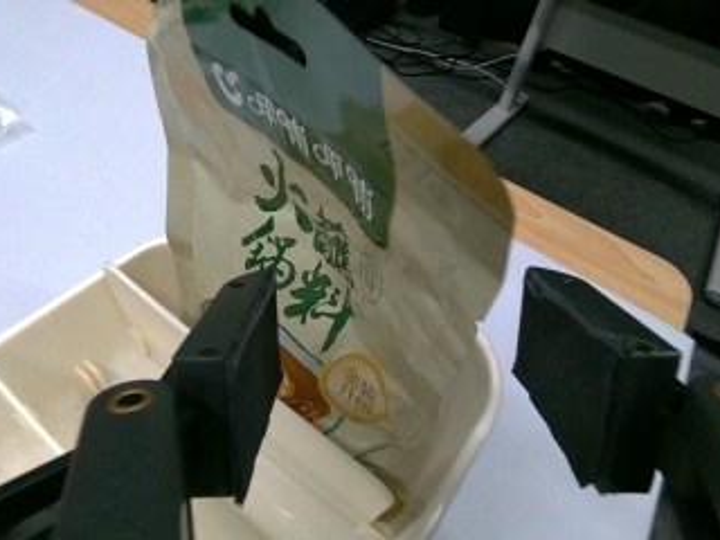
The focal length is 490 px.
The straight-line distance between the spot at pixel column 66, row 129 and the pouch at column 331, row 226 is 0.264 meters.
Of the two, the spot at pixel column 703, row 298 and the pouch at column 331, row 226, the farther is the spot at pixel column 703, row 298.
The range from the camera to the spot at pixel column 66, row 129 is 0.307 meters.
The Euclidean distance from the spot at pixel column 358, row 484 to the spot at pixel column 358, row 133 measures 0.100 meters.
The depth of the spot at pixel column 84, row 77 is 0.344 meters.
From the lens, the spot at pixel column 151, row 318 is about 0.171 meters away.
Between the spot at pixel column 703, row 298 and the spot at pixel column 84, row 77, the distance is 1.406 meters.
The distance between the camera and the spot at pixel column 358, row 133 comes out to 0.098 meters.
